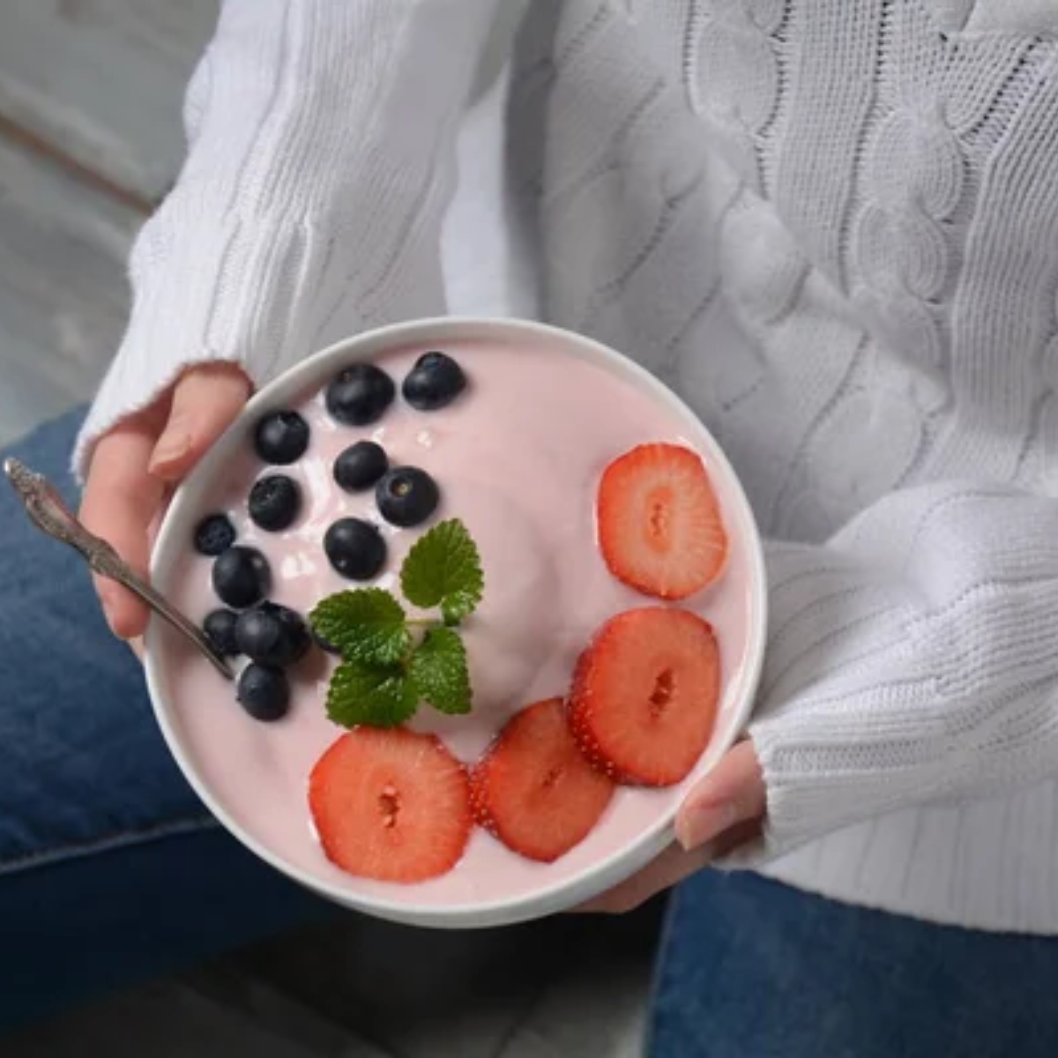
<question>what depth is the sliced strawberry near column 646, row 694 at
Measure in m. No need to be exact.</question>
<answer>That's 0.58 m.</answer>
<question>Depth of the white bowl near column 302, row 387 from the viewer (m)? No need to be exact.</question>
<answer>0.62 m.</answer>
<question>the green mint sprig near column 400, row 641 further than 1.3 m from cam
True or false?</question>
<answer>False.</answer>
